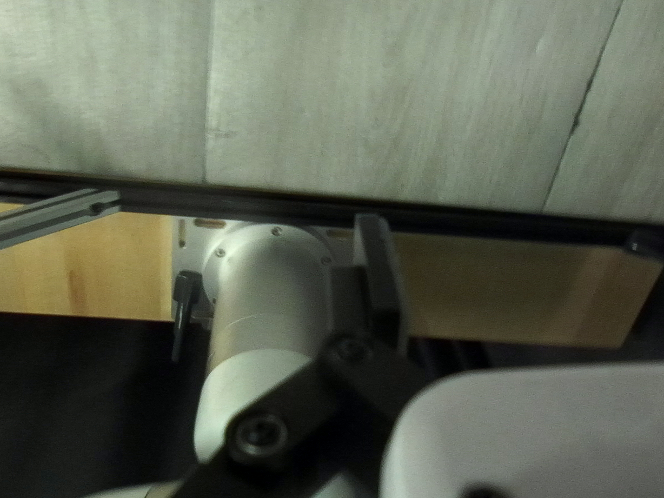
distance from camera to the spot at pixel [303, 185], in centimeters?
51.1 centimeters.
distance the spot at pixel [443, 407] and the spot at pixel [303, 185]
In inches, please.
17.3 inches.
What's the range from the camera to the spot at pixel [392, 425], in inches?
3.5 inches.
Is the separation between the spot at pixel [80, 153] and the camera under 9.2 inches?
No.
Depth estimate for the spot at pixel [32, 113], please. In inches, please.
18.0 inches.
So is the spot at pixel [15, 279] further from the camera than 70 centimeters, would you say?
No.
